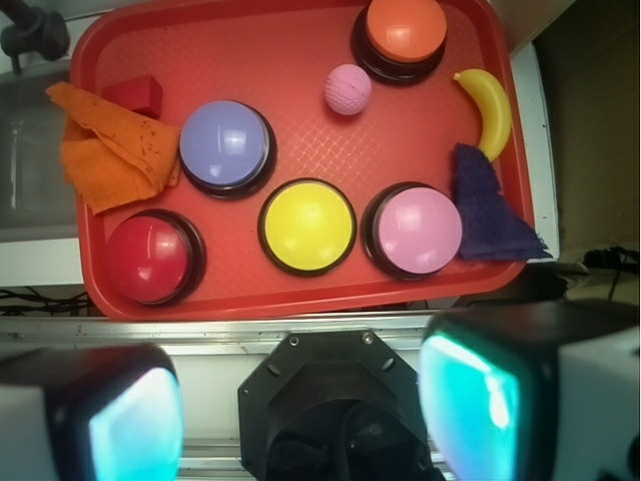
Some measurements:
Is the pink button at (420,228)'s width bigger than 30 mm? Yes.
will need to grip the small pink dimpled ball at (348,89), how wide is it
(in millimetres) Around 41 mm.
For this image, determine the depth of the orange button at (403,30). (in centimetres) Around 27 cm.
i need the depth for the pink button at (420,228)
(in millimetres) Around 275 mm.
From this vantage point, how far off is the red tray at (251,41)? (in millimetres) Around 310 mm.
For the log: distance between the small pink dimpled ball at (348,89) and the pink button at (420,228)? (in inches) Around 5 in.
